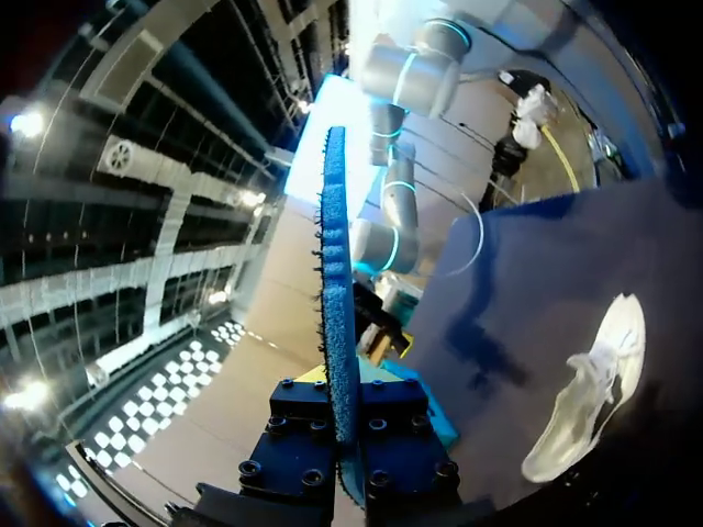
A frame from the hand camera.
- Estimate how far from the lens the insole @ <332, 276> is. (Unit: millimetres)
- 68 mm
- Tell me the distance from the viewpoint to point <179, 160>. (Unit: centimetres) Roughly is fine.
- 334 cm
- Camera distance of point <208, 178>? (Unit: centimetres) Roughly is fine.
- 422 cm
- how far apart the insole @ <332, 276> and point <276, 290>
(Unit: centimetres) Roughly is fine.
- 263 cm
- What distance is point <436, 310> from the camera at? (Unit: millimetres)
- 854 mm
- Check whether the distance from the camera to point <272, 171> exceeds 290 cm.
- Yes
